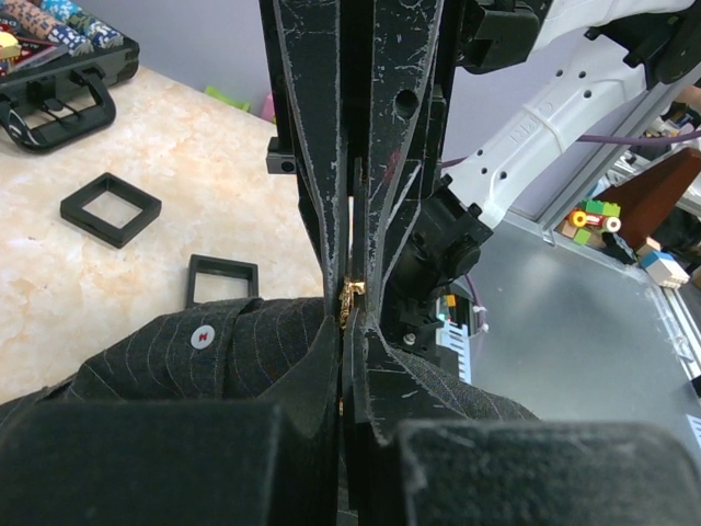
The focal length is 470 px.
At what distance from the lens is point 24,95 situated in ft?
1.682

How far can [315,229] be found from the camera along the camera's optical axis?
18.4cm

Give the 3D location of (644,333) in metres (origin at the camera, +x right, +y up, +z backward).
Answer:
(0.468, -0.112, -0.748)

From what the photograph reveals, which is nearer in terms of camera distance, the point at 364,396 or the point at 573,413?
the point at 364,396

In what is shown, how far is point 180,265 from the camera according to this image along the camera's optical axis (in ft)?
1.601

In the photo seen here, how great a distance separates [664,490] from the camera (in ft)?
0.100

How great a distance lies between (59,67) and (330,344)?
1.948ft

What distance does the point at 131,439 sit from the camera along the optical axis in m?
0.032

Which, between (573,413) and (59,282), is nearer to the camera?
(59,282)

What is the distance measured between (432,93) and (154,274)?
37.8cm

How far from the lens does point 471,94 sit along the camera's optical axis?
2.395ft

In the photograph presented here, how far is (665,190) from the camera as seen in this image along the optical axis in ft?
2.777

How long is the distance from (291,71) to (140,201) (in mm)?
420

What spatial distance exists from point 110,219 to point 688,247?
1551mm

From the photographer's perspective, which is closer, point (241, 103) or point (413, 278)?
point (413, 278)

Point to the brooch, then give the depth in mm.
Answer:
[352,290], 154 mm

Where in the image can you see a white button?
(203,336)

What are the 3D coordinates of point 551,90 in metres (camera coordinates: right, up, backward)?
(0.192, 0.165, -0.450)

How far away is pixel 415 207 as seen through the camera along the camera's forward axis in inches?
8.06
